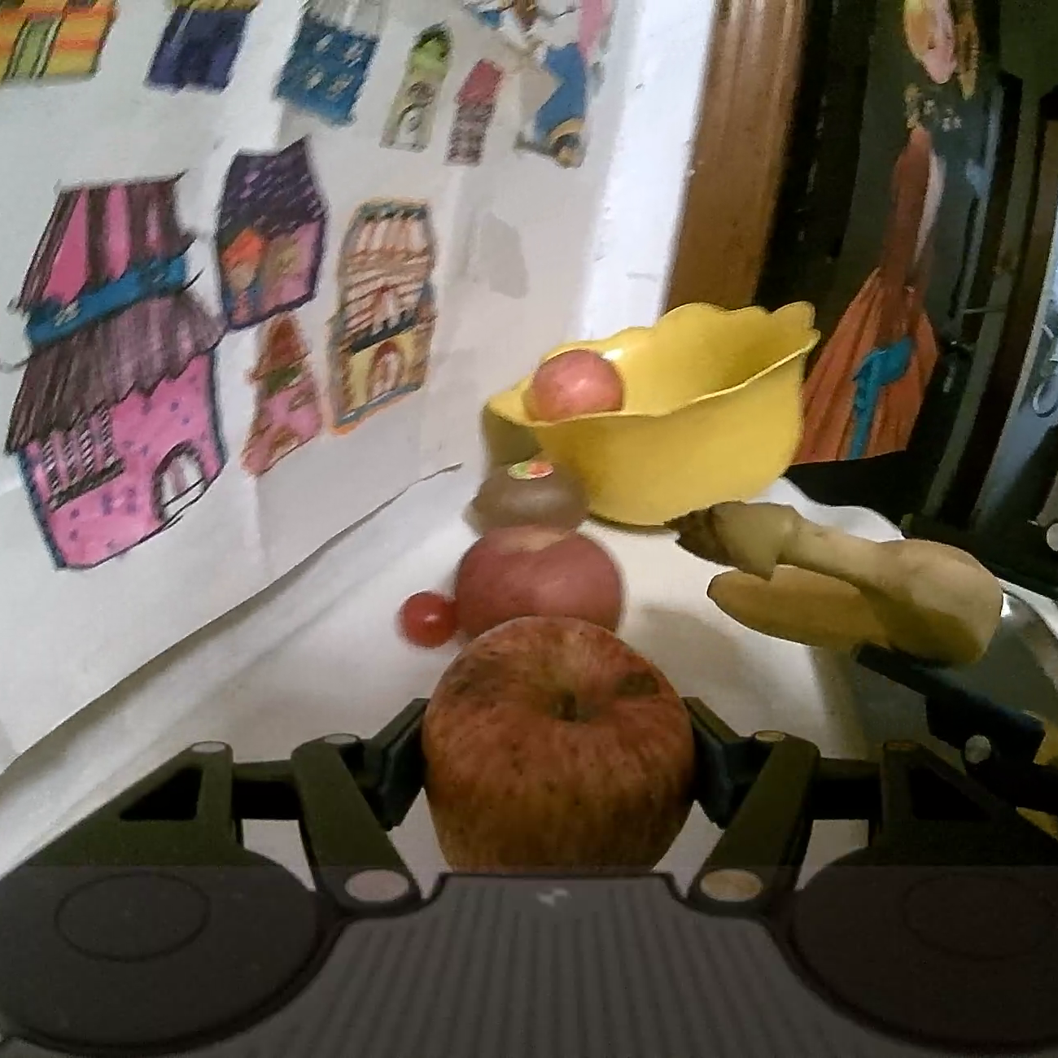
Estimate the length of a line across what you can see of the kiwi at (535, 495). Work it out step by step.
Actual size ≈ 6.2 cm
Opposite edges: (473, 499), (582, 493)
Size in the image = √((582 - 473)² + (499 - 493)²) = 109 px
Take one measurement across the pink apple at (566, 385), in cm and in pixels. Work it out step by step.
Actual size ≈ 6.1 cm
Opposite edges: (527, 392), (619, 376)
Size in the image = √((619 - 527)² + (392 - 376)²) = 93 px
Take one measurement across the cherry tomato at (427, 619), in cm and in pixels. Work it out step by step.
Actual size ≈ 2.5 cm
Opposite edges: (427, 591), (427, 648)
Size in the image = 648 - 591 = 57 px
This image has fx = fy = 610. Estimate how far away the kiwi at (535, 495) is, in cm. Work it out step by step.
Distance from the camera = focal length × actual size / size in the image = 610 × 6.2 / 109 = 34.7 cm
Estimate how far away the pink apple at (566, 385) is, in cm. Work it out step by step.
Distance from the camera = focal length × actual size / size in the image = 610 × 6.1 / 93 = 40.0 cm
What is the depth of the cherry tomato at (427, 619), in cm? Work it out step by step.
Distance from the camera = focal length × actual size / size in the image = 610 × 2.5 / 57 = 26.8 cm
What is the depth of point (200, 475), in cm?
17.7
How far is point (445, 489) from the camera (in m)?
0.37
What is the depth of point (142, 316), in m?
0.14
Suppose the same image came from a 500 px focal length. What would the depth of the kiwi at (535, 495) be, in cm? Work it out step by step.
Distance from the camera = focal length × actual size / size in the image = 500 × 6.2 / 109 = 28.4 cm
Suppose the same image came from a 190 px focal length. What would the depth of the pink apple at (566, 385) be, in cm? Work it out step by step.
Distance from the camera = focal length × actual size / size in the image = 190 × 6.1 / 93 = 12.5 cm
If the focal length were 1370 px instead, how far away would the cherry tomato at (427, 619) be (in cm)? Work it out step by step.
Distance from the camera = focal length × actual size / size in the image = 1370 × 2.5 / 57 = 60.1 cm
